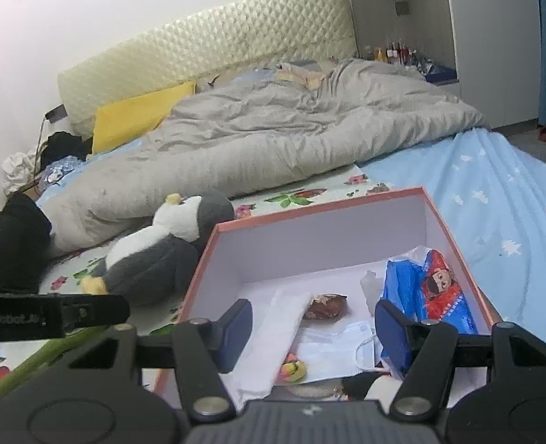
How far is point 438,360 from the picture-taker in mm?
75

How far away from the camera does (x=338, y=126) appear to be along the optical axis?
82.6cm

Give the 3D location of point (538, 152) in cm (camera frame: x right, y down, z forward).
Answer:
(154.5, -42.2, 155.8)

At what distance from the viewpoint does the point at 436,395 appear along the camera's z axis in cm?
6.1

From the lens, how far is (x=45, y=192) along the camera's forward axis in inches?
58.49

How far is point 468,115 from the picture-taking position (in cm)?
79.8

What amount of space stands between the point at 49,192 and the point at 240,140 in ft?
3.987

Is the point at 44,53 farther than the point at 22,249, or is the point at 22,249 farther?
the point at 44,53

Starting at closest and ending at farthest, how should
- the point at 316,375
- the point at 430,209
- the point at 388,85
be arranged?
the point at 316,375 → the point at 430,209 → the point at 388,85

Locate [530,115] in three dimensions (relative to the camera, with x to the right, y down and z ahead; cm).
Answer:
(164.9, -71.2, 170.3)

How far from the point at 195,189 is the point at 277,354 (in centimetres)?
48.7

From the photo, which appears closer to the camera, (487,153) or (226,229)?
(226,229)

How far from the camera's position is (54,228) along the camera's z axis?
82.3 cm

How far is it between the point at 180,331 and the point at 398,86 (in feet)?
3.588

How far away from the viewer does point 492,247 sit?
1.456 ft

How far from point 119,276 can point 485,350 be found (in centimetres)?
50.2

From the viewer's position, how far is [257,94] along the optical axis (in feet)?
3.455

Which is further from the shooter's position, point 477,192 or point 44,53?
point 44,53

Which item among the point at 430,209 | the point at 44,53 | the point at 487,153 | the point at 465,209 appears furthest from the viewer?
the point at 44,53

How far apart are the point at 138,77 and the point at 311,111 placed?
4.381 feet

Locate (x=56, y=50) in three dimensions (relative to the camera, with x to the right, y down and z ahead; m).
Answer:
(-1.410, -1.076, 1.673)

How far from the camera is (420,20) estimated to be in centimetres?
165.3

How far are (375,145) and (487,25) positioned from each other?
56.16 inches
